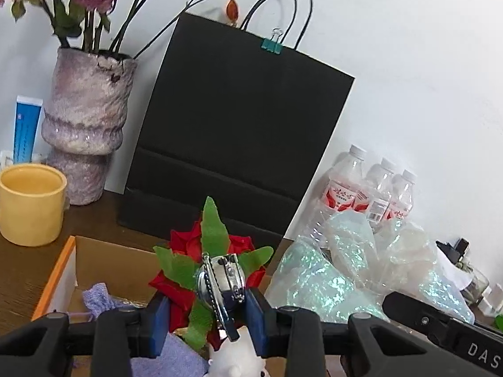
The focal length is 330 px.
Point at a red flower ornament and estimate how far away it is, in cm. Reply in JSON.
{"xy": [208, 271], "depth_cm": 13.9}
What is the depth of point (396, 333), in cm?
8.1
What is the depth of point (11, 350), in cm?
7.3
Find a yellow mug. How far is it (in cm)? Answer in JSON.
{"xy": [30, 204], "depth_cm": 35.5}
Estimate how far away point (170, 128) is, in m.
0.440
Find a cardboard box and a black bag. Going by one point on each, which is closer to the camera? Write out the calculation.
Cardboard box: at (66, 271), depth ≈ 29.4 cm
Black bag: at (234, 128), depth ≈ 43.9 cm
Compare the depths: 29.4 < 43.9
Closer to the camera: cardboard box
